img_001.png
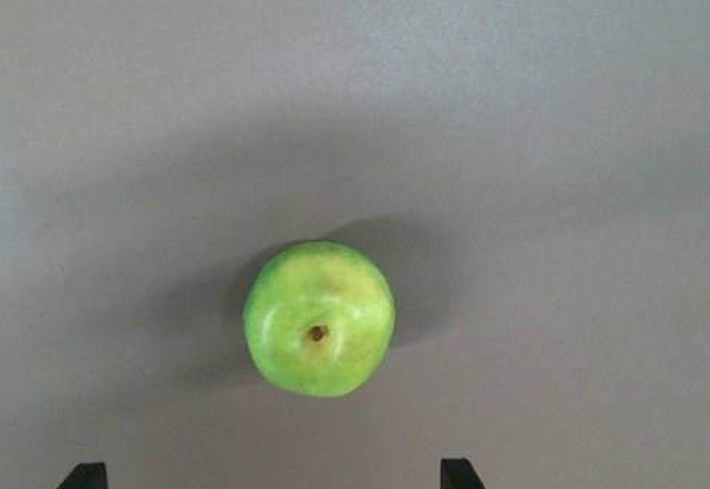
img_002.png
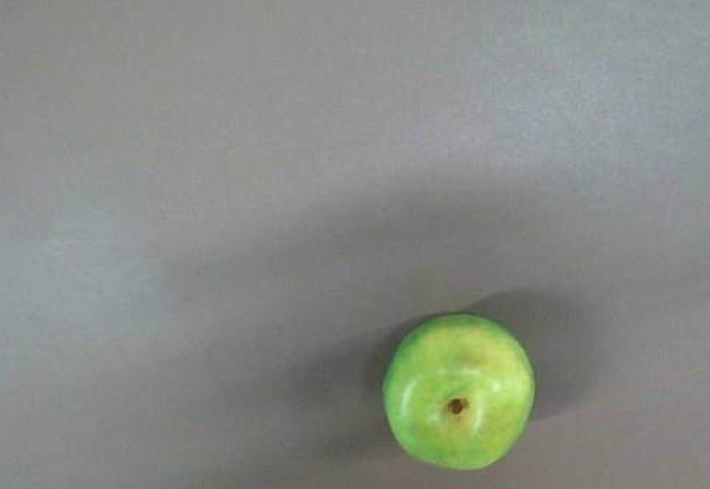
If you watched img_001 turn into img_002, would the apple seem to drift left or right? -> right
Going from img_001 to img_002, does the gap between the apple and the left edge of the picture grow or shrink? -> grow
